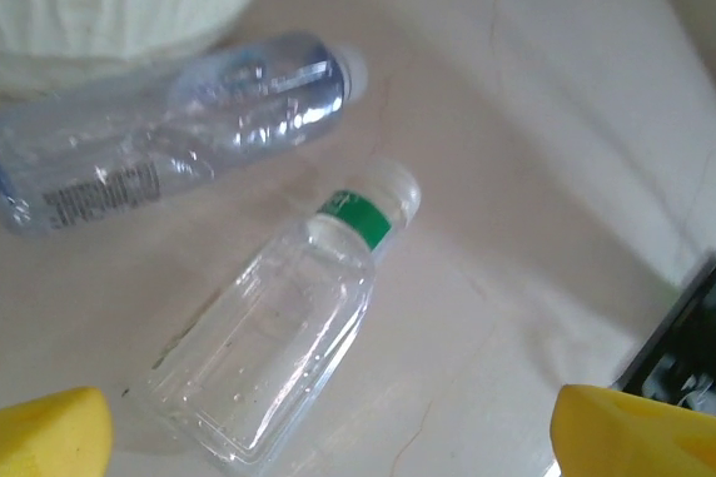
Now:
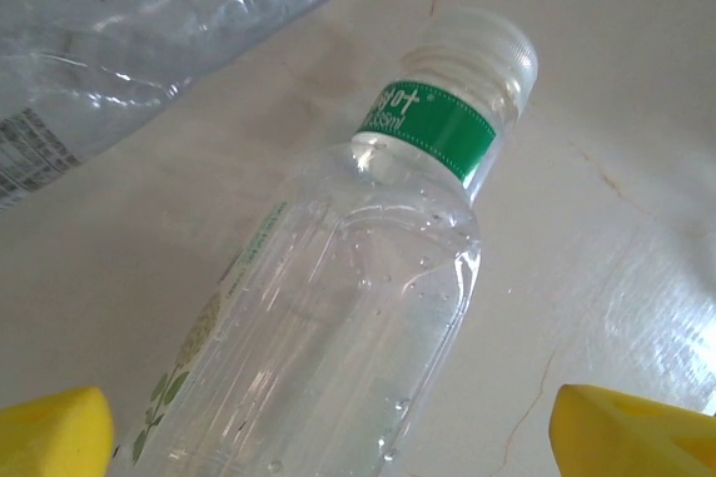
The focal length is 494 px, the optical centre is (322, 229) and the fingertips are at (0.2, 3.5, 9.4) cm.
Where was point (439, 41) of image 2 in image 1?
[367, 173]
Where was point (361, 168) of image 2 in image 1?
[312, 230]
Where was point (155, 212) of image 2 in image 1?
[179, 246]
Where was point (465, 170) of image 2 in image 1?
[372, 245]
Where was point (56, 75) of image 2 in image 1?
[166, 149]
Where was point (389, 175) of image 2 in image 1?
[328, 238]
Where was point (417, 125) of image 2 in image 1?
[347, 214]
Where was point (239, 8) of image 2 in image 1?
[260, 137]
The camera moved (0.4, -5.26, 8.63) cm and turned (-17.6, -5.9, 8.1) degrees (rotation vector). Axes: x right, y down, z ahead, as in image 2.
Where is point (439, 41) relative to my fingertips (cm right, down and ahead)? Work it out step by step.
Match in image 1: (367, 173)
Lens distortion: small
Without the rotation = (367, 173) rotated by (17.6, 5.9, -8.1) degrees = (405, -4)
Parallax in y = -4 - 41 = -45 px
Pixels from centre = -4 - 229 = -233 px
Depth = (focal length * move down - pixels from centre * move ahead) / parallax = (494 * (-5.26) - (-233) * 8.63) / (-45) = (-2598.44 - (-2010.79)) / (-45) = -587.65 / (-45) = 13.1 cm
Right of the camera = (x - centre x) * depth / focal length = (439 - 322) * 13.1 / 494 = 3.1 cm
Down from the camera = (y - centre y) * depth / focal length = (41 - 229) * 13.1 / 494 = -5.0 cm
Offset = (right, down, depth) - fingertips = (3.1, -5.0, 13.1) - (0.2, 3.5, 9.4) = (2.9, -8.5, 3.7) cm
Between the fingers? no
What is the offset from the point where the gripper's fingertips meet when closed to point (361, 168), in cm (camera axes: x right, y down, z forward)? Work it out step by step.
Match in image 1: (312, 230)
Lens distortion: small
Without the rotation = (312, 230) rotated by (17.6, 5.9, -8.1) degrees = (353, 71)
Parallax in y = 71 - 168 = -97 px
Pixels from centre = 71 - 229 = -158 px
Depth = (focal length * move down - pixels from centre * move ahead) / parallax = (494 * (-5.26) - (-158) * 8.63) / (-97) = (-2598.44 - (-1363.54)) / (-97) = -1234.9 / (-97) = 12.7 cm
Right of the camera = (x - centre x) * depth / focal length = (361 - 322) * 12.7 / 494 = 1.0 cm
Down from the camera = (y - centre y) * depth / focal length = (168 - 229) * 12.7 / 494 = -1.6 cm
Offset = (right, down, depth) - fingertips = (1.0, -1.6, 12.7) - (0.2, 3.5, 9.4) = (0.8, -5.1, 3.3) cm
Between the fingers? no
